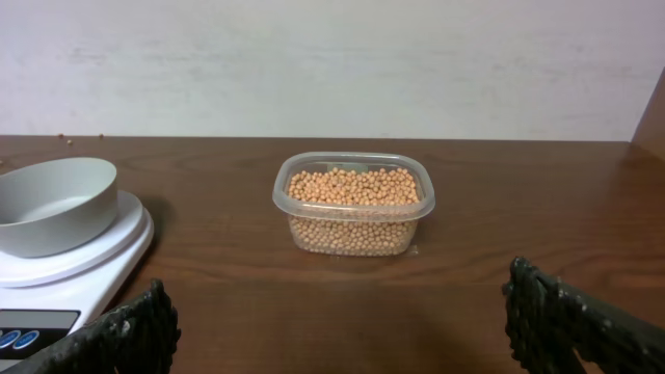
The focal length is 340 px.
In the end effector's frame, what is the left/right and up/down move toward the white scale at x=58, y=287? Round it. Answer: The gripper should go 23 cm to the left and 13 cm down.
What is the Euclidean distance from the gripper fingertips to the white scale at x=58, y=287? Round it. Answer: 31 cm from the fingertips.
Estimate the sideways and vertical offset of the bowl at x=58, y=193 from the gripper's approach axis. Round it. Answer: The alignment correction needed for the bowl at x=58, y=193 in the gripper's frame is 29 cm to the left and 9 cm down.
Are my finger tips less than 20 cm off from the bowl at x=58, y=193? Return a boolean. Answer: False
